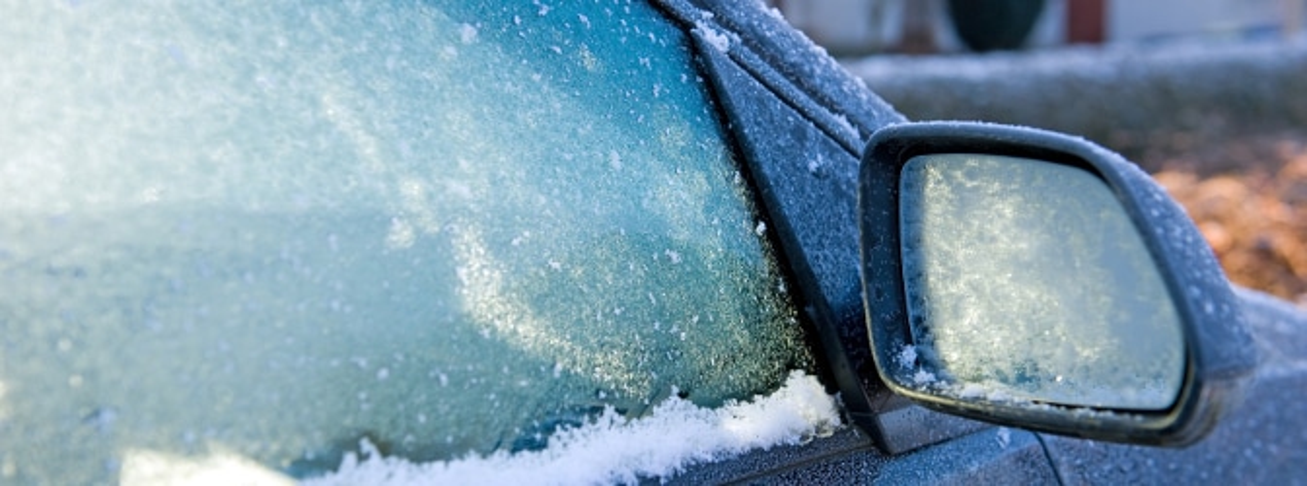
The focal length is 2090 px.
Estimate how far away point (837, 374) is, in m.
1.116
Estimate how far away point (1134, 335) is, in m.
0.996
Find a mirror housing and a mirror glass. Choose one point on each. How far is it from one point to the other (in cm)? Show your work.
Mirror housing: at (1162, 247), depth ~ 95.3 cm
Mirror glass: at (1031, 288), depth ~ 104.2 cm
Difference in the image plane ~ 4.8 cm
Depth difference = 104.2 - 95.3 = 8.9 cm
Total distance = sqrt(difference in the image plane**2 + depth difference**2) = sqrt(4.8**2 + 8.9**2) = 10.1 cm
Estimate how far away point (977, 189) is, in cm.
105.9
